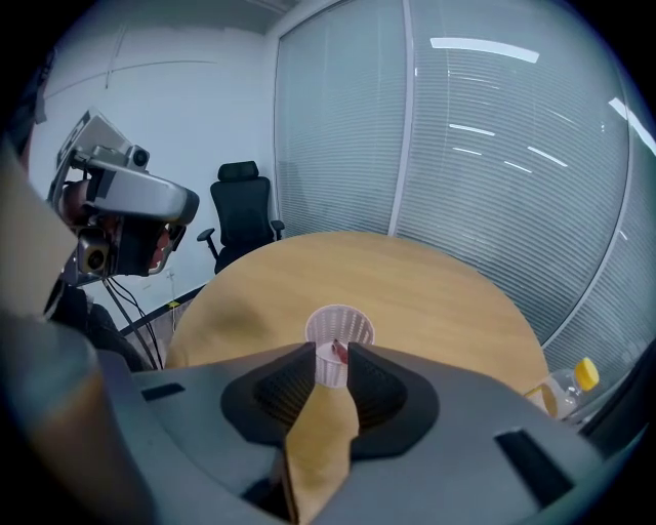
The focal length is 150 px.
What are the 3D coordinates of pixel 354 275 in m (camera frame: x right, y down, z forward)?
(0.070, 0.025, 0.446)

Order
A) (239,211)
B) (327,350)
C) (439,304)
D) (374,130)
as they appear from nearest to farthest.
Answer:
(327,350)
(439,304)
(374,130)
(239,211)

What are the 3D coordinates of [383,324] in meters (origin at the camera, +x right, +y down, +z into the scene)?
(0.111, 0.119, 0.298)

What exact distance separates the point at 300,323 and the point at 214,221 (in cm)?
143.3

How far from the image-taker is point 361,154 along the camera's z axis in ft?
2.331

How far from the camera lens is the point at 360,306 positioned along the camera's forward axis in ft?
1.124

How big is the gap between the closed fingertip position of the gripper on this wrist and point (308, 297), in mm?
257

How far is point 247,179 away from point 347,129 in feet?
3.075

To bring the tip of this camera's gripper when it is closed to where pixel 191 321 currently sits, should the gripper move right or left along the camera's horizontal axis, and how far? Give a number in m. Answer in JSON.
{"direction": "left", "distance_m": 0.300}

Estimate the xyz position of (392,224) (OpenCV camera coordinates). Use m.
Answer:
(0.326, -0.225, 0.766)

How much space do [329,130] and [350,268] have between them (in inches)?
34.03

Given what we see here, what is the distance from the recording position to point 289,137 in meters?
0.943

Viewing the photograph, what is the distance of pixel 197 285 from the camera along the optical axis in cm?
126.0

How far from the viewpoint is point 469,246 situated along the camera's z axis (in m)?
0.557

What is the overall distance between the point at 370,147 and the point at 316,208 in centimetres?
54.9

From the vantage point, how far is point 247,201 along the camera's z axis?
3.912ft

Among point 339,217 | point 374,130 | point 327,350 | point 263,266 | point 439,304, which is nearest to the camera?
point 327,350

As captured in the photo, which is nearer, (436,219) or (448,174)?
(448,174)

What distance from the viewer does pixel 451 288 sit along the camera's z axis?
40.4 centimetres

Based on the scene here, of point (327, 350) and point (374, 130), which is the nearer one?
point (327, 350)

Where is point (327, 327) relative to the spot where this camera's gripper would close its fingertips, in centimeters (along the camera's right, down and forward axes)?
(0.3, 4.1, 12.2)

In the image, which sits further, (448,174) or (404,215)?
(404,215)

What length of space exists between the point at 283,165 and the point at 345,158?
61.3cm

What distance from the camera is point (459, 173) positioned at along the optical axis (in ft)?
1.559

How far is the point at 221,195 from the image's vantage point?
3.547 feet

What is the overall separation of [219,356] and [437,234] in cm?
88.2

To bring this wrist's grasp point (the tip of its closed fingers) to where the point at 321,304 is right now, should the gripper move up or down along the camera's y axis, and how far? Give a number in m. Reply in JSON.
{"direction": "down", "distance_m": 0.032}
